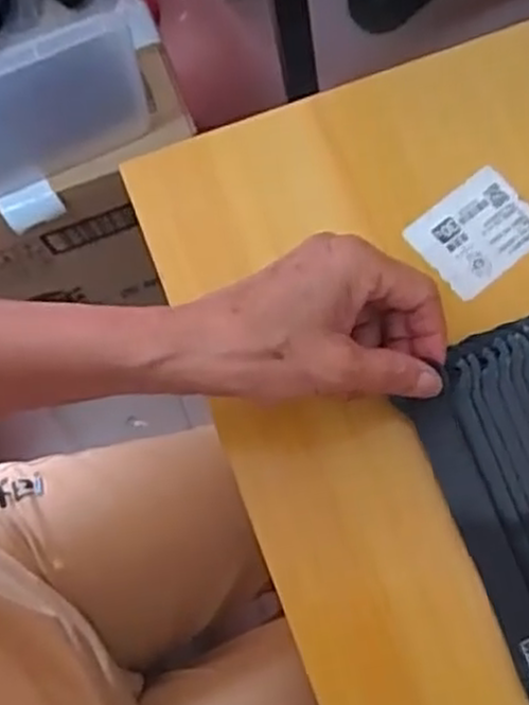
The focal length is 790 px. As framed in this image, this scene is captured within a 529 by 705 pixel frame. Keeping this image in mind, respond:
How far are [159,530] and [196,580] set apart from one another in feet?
0.121

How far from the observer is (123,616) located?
463 mm

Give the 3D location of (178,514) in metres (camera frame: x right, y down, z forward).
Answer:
(-0.049, 0.099, 0.475)

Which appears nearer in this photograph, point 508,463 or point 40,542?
point 508,463

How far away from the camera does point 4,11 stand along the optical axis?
2.486ft

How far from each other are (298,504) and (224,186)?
17.4 cm

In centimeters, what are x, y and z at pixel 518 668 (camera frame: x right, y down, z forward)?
(11.2, 14.0, 32.2)

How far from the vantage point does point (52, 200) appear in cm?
69.7

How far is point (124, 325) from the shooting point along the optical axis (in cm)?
32.2

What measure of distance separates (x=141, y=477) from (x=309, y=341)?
0.211 m

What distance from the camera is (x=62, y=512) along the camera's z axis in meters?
0.474

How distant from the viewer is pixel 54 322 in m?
0.326

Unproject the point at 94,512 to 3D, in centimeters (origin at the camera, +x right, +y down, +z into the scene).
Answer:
(-9.7, 9.6, 47.5)

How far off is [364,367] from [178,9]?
1010 millimetres

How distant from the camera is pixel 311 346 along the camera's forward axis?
0.315 m

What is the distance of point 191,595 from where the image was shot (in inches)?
18.44

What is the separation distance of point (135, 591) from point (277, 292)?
23.2 cm

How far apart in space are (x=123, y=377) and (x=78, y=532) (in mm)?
181

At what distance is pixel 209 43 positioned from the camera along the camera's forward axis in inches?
47.93
